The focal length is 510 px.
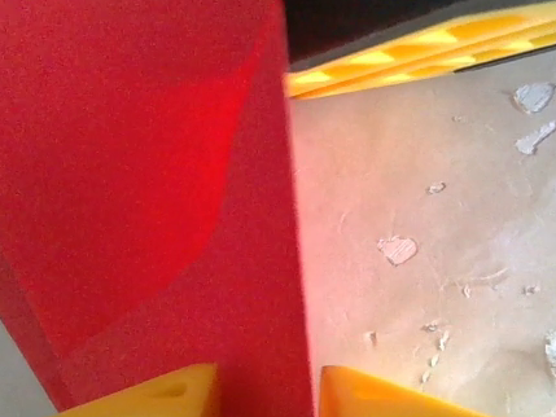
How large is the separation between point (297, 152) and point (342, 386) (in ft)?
0.183

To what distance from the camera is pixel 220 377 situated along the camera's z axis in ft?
0.314

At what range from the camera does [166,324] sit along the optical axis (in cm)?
10.6

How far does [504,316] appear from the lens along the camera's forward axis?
0.353 feet

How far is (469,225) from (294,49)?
65 millimetres

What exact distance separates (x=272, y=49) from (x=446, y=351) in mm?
73

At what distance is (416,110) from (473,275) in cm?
3.9

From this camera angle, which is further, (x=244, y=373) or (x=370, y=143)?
(x=370, y=143)

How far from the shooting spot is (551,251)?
0.110 m

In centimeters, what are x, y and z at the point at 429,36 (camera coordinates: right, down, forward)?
(1.8, -2.0, 6.0)

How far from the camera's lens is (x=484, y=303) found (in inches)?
4.27

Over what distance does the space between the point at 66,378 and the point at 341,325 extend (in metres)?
0.060

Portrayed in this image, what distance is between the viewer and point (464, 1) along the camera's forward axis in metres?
0.048

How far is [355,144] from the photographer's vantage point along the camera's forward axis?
0.117m

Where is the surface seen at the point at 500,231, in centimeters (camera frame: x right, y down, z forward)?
(4.8, 0.5, 11.1)

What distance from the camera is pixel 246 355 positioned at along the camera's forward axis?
95mm

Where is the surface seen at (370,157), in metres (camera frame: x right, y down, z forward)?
(0.021, -0.012, 0.116)

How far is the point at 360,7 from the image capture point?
0.056 metres
